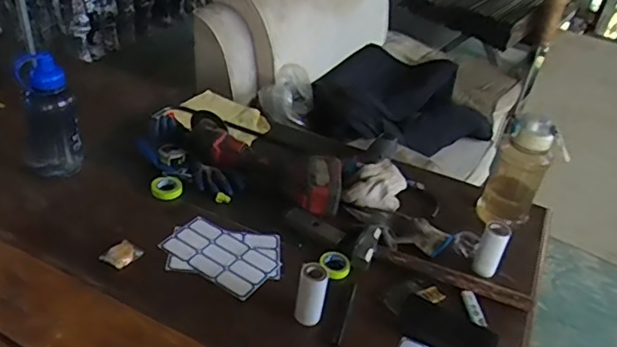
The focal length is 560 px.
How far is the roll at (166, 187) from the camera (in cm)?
117.4
